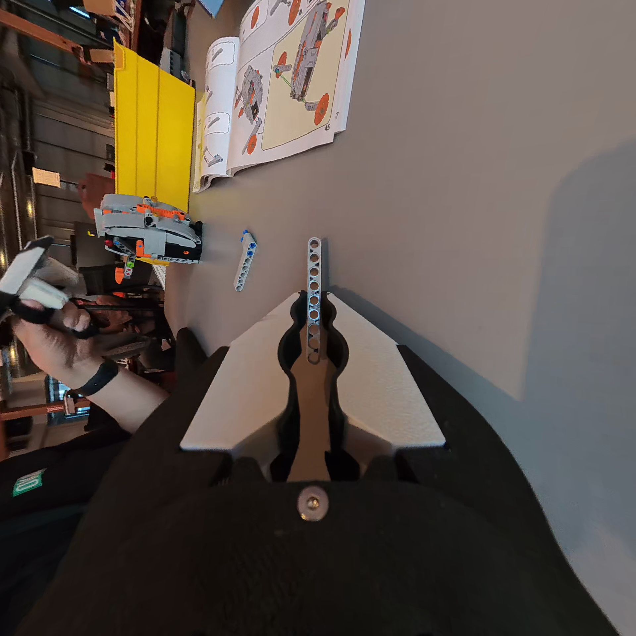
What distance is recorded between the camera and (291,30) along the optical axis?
18.3 centimetres

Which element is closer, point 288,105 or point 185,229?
point 288,105

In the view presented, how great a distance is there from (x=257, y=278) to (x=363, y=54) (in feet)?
0.52

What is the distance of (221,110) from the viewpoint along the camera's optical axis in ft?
0.90

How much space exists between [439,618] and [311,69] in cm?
23.3

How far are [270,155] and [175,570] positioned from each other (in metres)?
0.23

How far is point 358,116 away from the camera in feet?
0.44

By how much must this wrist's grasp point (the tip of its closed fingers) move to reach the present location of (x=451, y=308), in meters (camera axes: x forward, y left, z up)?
(-0.056, -0.050, -0.010)

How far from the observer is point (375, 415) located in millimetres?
71

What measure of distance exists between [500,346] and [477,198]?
5.0 centimetres

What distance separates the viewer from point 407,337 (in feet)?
0.37

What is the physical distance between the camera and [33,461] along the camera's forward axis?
13.52 inches

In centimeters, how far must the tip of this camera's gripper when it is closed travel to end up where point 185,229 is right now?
30.4

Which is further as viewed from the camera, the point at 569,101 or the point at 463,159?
the point at 463,159

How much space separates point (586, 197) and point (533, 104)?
1.29 inches

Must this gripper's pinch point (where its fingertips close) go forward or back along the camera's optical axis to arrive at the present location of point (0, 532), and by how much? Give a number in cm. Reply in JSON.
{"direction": "forward", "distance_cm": 10.1}

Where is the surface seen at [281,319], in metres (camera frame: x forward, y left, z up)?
(0.110, 0.015, -0.001)

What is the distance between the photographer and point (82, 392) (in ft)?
1.32

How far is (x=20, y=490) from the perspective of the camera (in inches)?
11.75

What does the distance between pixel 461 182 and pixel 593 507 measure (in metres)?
0.10

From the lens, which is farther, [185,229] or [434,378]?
[185,229]

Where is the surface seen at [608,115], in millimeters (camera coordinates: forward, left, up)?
(66, -71, 50)

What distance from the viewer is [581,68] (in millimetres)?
69

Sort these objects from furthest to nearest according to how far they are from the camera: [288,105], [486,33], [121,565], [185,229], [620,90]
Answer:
1. [185,229]
2. [288,105]
3. [486,33]
4. [620,90]
5. [121,565]

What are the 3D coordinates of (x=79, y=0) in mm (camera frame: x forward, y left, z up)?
(2247, 2009, 2676)

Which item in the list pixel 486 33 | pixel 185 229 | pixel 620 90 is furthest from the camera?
pixel 185 229

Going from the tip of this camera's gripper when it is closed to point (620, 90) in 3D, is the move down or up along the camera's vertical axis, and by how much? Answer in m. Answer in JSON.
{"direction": "up", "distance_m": 0.041}
